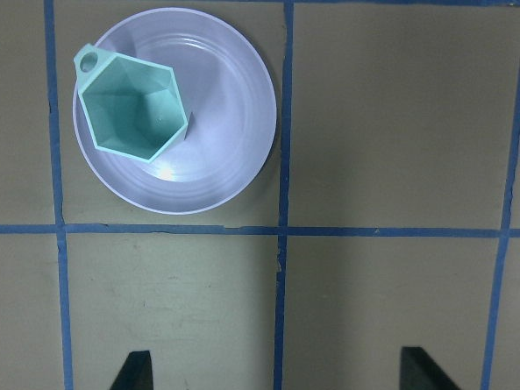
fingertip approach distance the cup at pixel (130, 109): 26 cm
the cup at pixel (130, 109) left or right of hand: left
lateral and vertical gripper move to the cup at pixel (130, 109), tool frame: 13 cm left, 13 cm up
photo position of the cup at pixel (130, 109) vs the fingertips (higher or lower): higher
